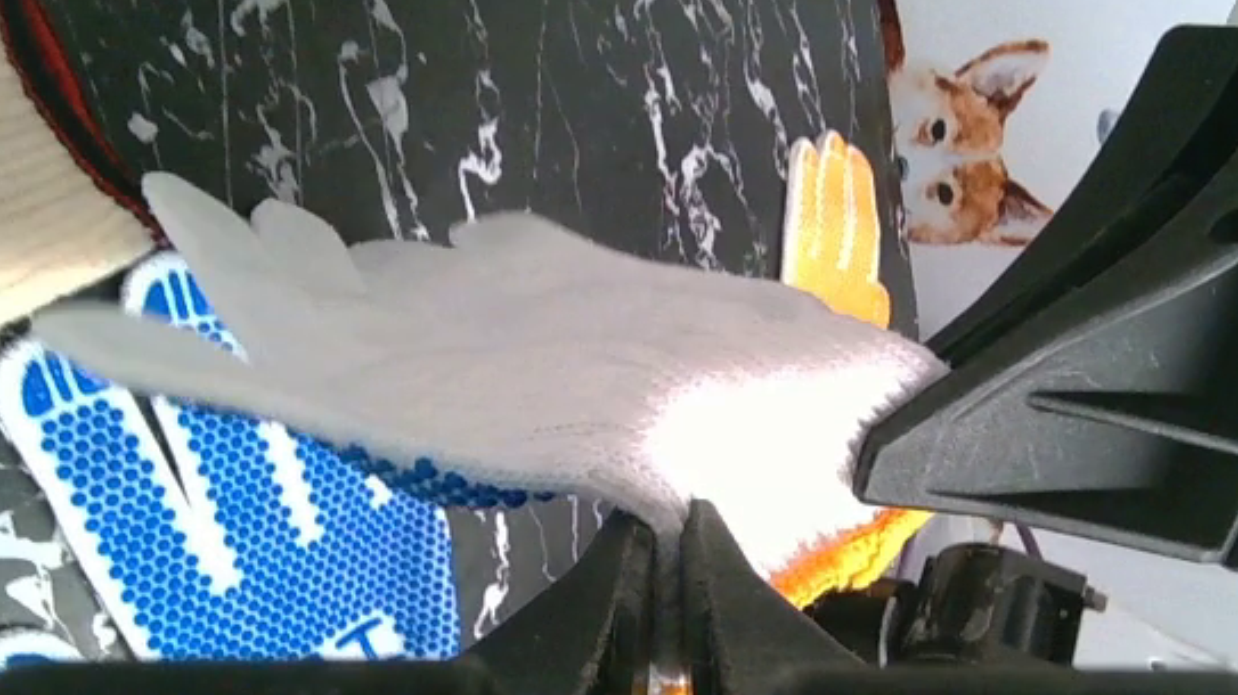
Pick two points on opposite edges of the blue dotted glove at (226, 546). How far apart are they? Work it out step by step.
Physical size ≈ 13.0 cm
Edges: (38, 482), (456, 625)
Size in pixels = √((456 − 38)² + (625 − 482)²) = 442 px
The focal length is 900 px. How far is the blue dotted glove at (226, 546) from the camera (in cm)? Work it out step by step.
Distance = focal length × physical size / size in pixels = 900 × 13.0 / 442 = 26.5 cm
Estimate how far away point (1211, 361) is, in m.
0.173
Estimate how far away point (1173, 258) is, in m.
0.158
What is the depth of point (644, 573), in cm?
11.1
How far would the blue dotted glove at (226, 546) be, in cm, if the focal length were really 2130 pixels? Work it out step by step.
Distance = focal length × physical size / size in pixels = 2130 × 13.0 / 442 = 62.6 cm
